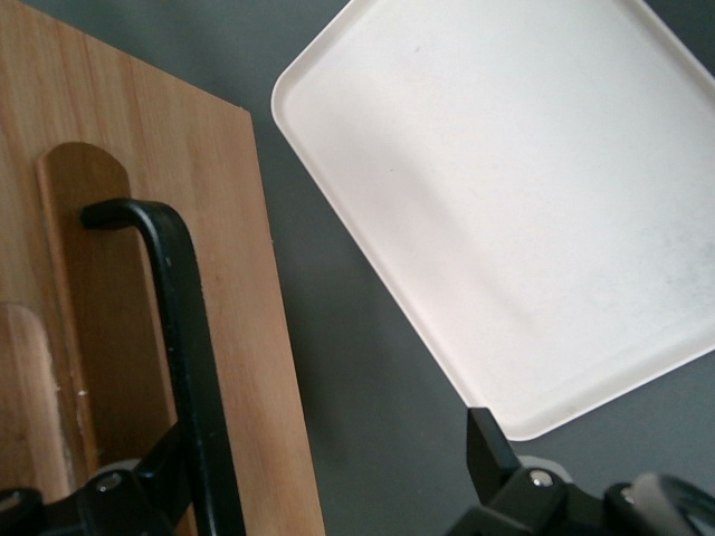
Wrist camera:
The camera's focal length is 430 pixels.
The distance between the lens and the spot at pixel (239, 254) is 21.3 cm.
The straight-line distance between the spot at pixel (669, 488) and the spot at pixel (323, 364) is 34.9 cm.
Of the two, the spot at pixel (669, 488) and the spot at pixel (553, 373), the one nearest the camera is the spot at pixel (669, 488).
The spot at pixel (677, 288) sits 30.7 cm from the camera.
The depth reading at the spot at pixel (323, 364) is 42.1 cm.
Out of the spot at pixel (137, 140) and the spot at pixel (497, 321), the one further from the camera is the spot at pixel (497, 321).
